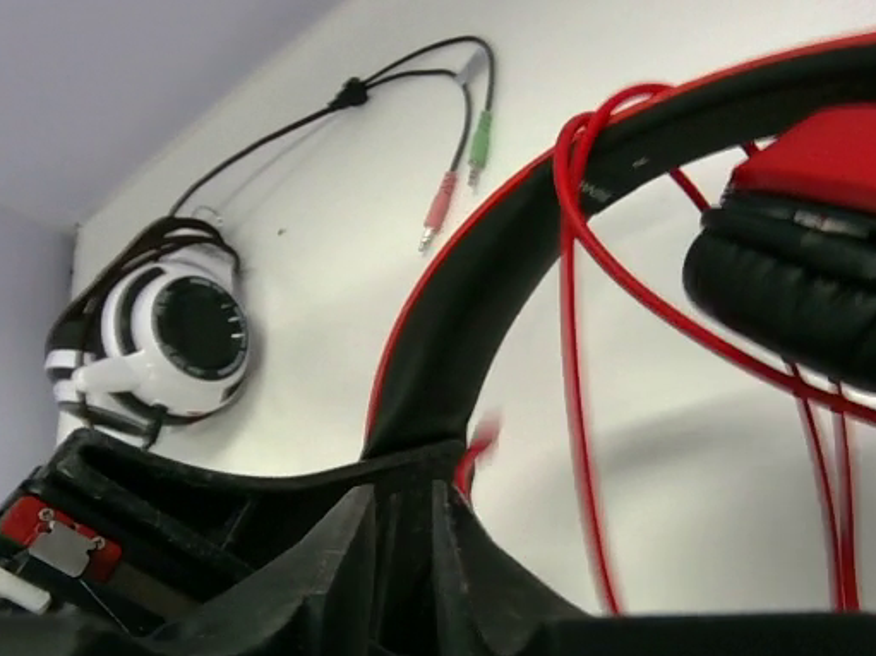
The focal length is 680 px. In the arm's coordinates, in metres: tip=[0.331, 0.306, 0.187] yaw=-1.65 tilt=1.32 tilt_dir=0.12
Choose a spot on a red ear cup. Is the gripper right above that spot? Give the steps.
Red ear cup: at (870, 163)
Spot straight below the gripper: (668, 578)
Offset right in the picture ≈ 0.098 m
Offset up in the picture ≈ 0.034 m
Picture right, in the arm's axes = (cos(yaw), sin(yaw)) = (cos(-1.65), sin(-1.65)) = (-0.079, -0.997)
Picture up, in the arm's axes = (-sin(yaw), cos(yaw)) = (0.997, -0.079)
Move = offset right · picture right + offset up · picture up = 0.098 · (-0.079, -0.997) + 0.034 · (0.997, -0.079) = (0.026, -0.100) m
Goal = tip + move = (0.331, 0.306) + (0.026, -0.100) = (0.357, 0.206) m
Distance to move = √(0.026² + (-0.100)²) = 0.103 m
Lined up (within 0.02 m)? 0.103 ≥ 0.02, so no
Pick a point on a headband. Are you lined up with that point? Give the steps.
Headband: at (441, 343)
Spot straight below the gripper: (668, 578)
Offset right in the picture ≈ -0.007 m
Offset up in the picture ≈ 0.052 m
Picture right, in the arm's axes = (cos(yaw), sin(yaw)) = (cos(-1.65), sin(-1.65)) = (-0.079, -0.997)
Picture up, in the arm's axes = (-sin(yaw), cos(yaw)) = (0.997, -0.079)
Move = offset right · picture right + offset up · picture up = -0.007 · (-0.079, -0.997) + 0.052 · (0.997, -0.079) = (0.052, 0.003) m
Goal = tip + move = (0.331, 0.306) + (0.052, 0.003) = (0.383, 0.309) m
Distance to move = √(0.052² + 0.003²) = 0.052 m
Lined up (within 0.02 m)? 0.052 ≥ 0.02, so no
